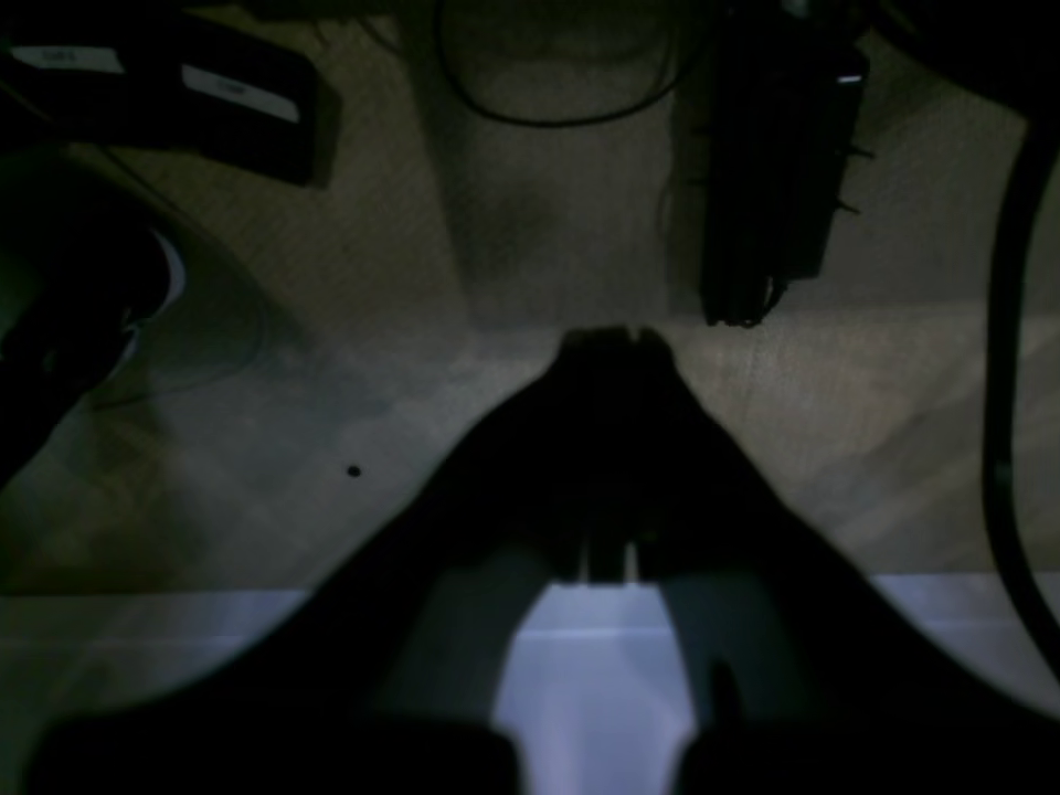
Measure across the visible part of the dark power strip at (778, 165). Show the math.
Real size ≈ 11.6 cm
Edges: (710, 155), (841, 174)
Size in pixels = √((841 - 710)² + (174 - 155)²) = 132 px
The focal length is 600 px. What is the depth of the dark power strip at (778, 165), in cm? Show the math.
Depth = focal length × real size / size in pixels = 600 × 11.6 / 132 = 52.7 cm
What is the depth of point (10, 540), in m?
1.089
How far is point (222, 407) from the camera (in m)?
0.830
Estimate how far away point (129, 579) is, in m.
1.187
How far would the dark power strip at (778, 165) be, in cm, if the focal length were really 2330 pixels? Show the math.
Depth = focal length × real size / size in pixels = 2330 × 11.6 / 132 = 204.8 cm
